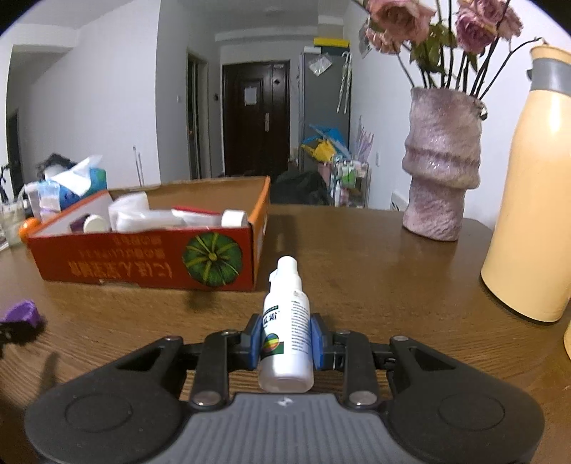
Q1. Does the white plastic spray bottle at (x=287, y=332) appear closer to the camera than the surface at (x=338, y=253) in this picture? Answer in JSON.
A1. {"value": true}

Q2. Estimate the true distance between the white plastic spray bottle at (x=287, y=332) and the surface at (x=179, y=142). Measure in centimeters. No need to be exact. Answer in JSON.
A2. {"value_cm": 331}

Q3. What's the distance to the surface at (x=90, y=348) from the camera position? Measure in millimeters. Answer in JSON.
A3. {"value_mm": 174}

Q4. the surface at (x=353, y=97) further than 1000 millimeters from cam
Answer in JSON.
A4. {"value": true}

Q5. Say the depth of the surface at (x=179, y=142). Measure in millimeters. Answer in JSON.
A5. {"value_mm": 2812}

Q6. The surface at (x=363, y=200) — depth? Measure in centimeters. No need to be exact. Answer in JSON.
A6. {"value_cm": 192}

